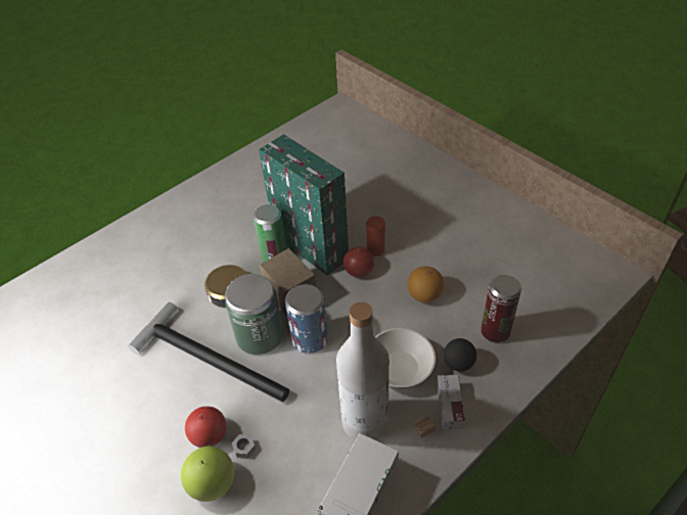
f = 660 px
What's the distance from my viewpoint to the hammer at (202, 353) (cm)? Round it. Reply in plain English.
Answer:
From where the picture was taken, the hammer at (202, 353) is about 116 cm away.
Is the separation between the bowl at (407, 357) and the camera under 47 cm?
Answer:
no
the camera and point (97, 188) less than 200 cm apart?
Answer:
no
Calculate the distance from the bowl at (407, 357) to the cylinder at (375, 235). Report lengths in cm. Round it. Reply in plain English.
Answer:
The bowl at (407, 357) and the cylinder at (375, 235) sit about 25 cm from each other.
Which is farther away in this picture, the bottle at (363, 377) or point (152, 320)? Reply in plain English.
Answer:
Seen from the camera, of the bottle at (363, 377) and point (152, 320) the further one is point (152, 320).
